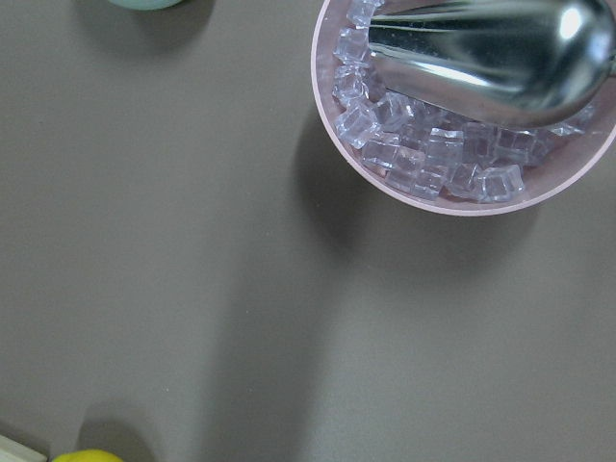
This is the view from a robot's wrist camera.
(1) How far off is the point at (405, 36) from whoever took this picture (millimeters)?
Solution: From where the picture was taken, the point at (405, 36) is about 302 mm away.
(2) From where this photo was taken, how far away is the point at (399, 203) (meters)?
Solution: The estimated depth of the point at (399, 203) from the camera is 0.38 m.
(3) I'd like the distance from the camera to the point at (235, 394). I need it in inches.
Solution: The camera sees the point at (235, 394) at a depth of 15 in.
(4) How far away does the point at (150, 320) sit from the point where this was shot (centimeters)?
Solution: From the lens, the point at (150, 320) is about 39 cm away.
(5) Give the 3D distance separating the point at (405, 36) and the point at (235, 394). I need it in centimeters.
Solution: The real-world distance between the point at (405, 36) and the point at (235, 394) is approximately 31 cm.
